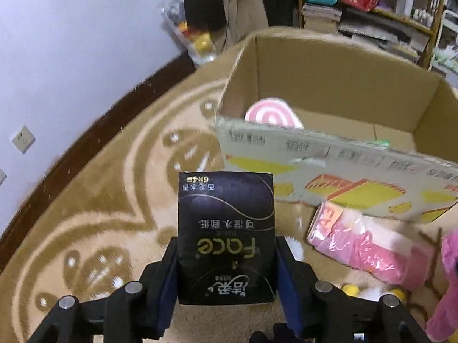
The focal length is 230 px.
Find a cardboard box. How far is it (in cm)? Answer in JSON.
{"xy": [354, 95], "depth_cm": 24.7}
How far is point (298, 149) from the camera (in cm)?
15.6
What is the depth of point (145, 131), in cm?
33.1
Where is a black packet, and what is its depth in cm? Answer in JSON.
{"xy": [226, 242], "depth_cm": 10.2}
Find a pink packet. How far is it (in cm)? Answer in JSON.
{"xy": [345, 235], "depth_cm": 18.1}
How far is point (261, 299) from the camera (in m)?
0.10
